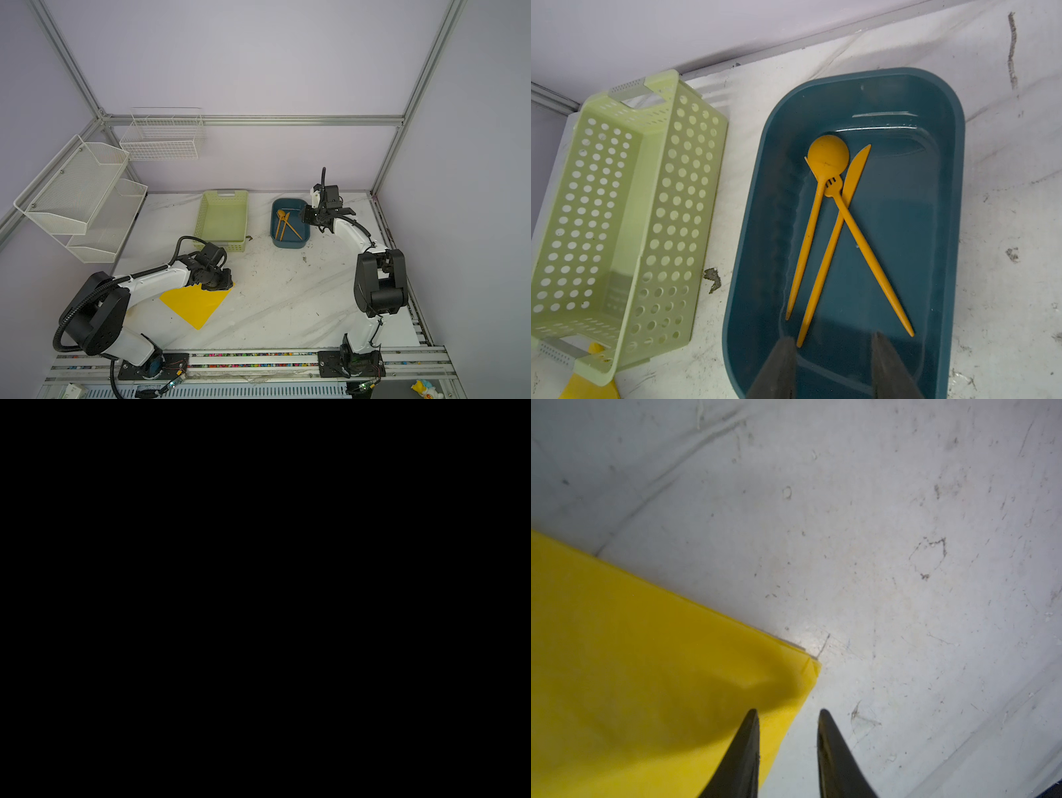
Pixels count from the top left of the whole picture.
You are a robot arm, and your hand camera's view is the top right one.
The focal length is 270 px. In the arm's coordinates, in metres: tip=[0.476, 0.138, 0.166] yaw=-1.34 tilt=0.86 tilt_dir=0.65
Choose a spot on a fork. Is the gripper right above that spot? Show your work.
Fork: pixel (879, 274)
Where the gripper would land: (899, 313)
Error right in the picture ≈ -0.013 m
Error up in the picture ≈ 0.029 m
Picture right, in the arm's axes = (cos(yaw), sin(yaw)) = (cos(-1.34), sin(-1.34)) = (0.229, -0.973)
Picture up, in the arm's axes = (-sin(yaw), cos(yaw)) = (0.973, 0.229)
Move = error right × picture right + error up × picture up = -0.013 × (0.229, -0.973) + 0.029 × (0.973, 0.229) = (0.025, 0.019) m
Target = tip + move = (0.476, 0.138) + (0.025, 0.019) = (0.501, 0.157) m
Length of the move = √(0.025² + 0.019²) = 0.031 m
Lined up (within 0.02 m)? 0.031 ≥ 0.02, so no
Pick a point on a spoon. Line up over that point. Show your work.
Spoon: pixel (827, 155)
Where the gripper would land: (899, 313)
Error right in the picture ≈ -0.053 m
Error up in the picture ≈ 0.133 m
Picture right, in the arm's axes = (cos(yaw), sin(yaw)) = (cos(-1.34), sin(-1.34)) = (0.229, -0.973)
Picture up, in the arm's axes = (-sin(yaw), cos(yaw)) = (0.973, 0.229)
Move = error right × picture right + error up × picture up = -0.053 × (0.229, -0.973) + 0.133 × (0.973, 0.229) = (0.117, 0.082) m
Target = tip + move = (0.476, 0.138) + (0.117, 0.082) = (0.593, 0.220) m
Length of the move = √(0.117² + 0.082²) = 0.143 m
Lined up already (within 0.02 m)? 0.143 ≥ 0.02, so no
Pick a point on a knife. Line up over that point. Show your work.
Knife: pixel (856, 169)
Where the gripper would land: (899, 313)
Error right in the picture ≈ -0.030 m
Error up in the picture ≈ 0.120 m
Picture right, in the arm's axes = (cos(yaw), sin(yaw)) = (cos(-1.34), sin(-1.34)) = (0.229, -0.973)
Picture up, in the arm's axes = (-sin(yaw), cos(yaw)) = (0.973, 0.229)
Move = error right × picture right + error up × picture up = -0.030 × (0.229, -0.973) + 0.120 × (0.973, 0.229) = (0.110, 0.057) m
Target = tip + move = (0.476, 0.138) + (0.110, 0.057) = (0.586, 0.195) m
Length of the move = √(0.110² + 0.057²) = 0.124 m
Lined up already (within 0.02 m)? 0.124 ≥ 0.02, so no
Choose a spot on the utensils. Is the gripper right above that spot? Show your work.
Utensils: pixel (837, 223)
Where the gripper would land: (899, 313)
Error right in the picture ≈ -0.051 m
Error up in the picture ≈ 0.073 m
Picture right, in the arm's axes = (cos(yaw), sin(yaw)) = (cos(-1.34), sin(-1.34)) = (0.229, -0.973)
Picture up, in the arm's axes = (-sin(yaw), cos(yaw)) = (0.973, 0.229)
Move = error right × picture right + error up × picture up = -0.051 × (0.229, -0.973) + 0.073 × (0.973, 0.229) = (0.059, 0.066) m
Target = tip + move = (0.476, 0.138) + (0.059, 0.066) = (0.535, 0.204) m
Length of the move = √(0.059² + 0.066²) = 0.089 m
Lined up (within 0.02 m)? 0.089 ≥ 0.02, so no
